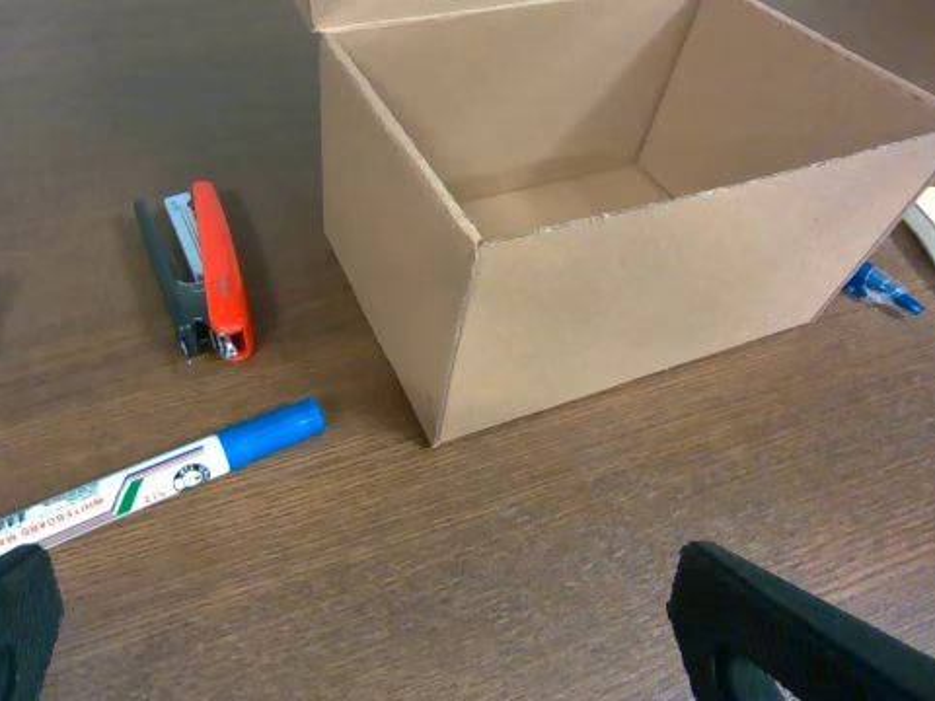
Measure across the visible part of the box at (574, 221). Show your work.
Physical size ~ 22.5 cm
Edges: (326, 221), (895, 221)
Size in the image = 895 - 326 = 569 px
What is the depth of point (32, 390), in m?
0.254
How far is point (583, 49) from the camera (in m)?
0.289
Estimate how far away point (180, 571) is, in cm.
21.1
